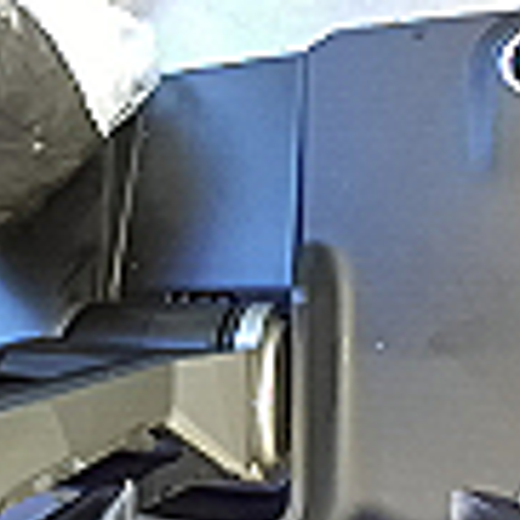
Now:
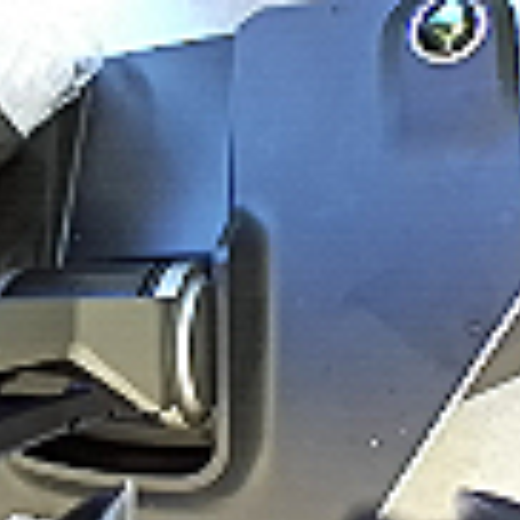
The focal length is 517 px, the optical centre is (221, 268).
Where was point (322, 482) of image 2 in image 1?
out of view
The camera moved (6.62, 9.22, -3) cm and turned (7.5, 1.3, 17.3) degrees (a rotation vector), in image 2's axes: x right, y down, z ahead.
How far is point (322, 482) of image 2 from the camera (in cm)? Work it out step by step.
In image 1: out of view, so can't triangulate
Depth by eye ≈ 36.5 cm
